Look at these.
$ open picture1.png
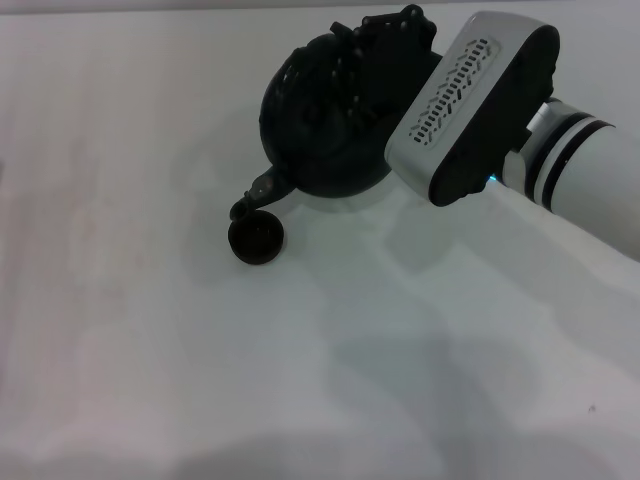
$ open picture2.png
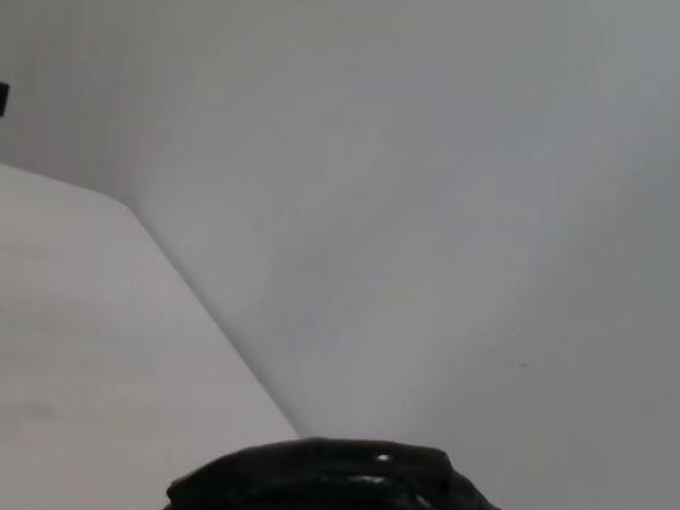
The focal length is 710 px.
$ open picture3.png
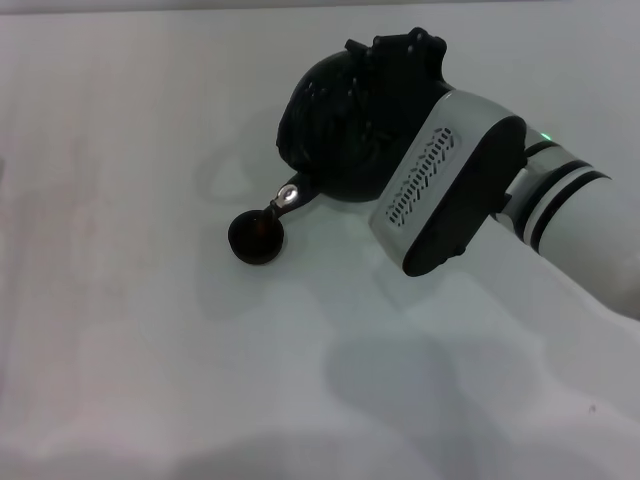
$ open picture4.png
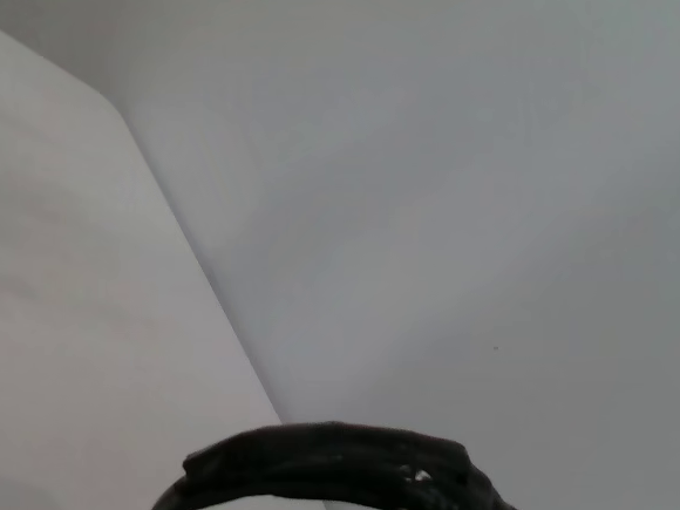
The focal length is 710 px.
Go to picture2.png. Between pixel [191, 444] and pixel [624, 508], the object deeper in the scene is pixel [191, 444].
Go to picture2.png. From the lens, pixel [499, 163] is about 479 mm away.
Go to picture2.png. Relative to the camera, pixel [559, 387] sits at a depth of 427 mm.
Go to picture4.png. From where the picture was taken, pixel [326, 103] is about 588 mm away.
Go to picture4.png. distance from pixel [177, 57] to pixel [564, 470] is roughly 511 mm
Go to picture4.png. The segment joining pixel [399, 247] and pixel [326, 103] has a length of 150 mm.
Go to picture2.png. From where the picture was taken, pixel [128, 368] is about 489 mm away.
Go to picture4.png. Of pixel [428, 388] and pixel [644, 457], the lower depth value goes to pixel [644, 457].
